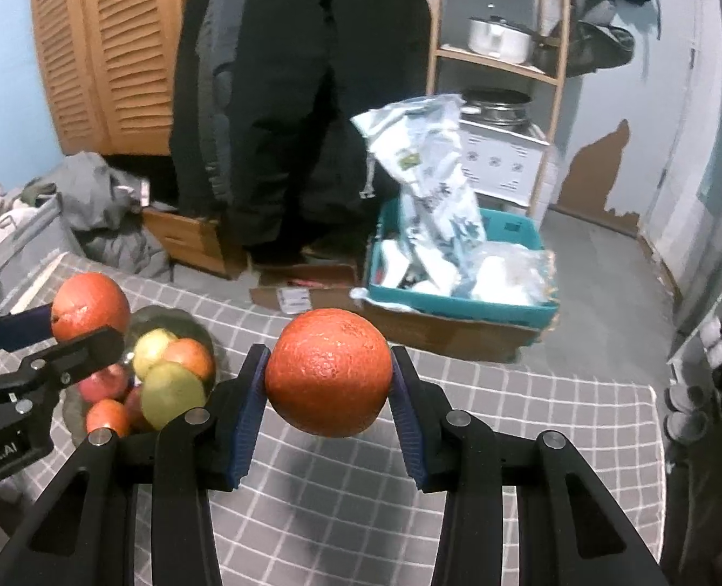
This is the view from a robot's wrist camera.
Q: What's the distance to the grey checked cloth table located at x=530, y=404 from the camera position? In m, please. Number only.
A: 0.381
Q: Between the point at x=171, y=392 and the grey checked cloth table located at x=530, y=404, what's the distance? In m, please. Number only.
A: 0.420
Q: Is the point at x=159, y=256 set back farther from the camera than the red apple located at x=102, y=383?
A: Yes.
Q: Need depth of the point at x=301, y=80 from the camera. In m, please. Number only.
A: 0.463
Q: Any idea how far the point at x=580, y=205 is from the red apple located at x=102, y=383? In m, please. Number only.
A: 1.912
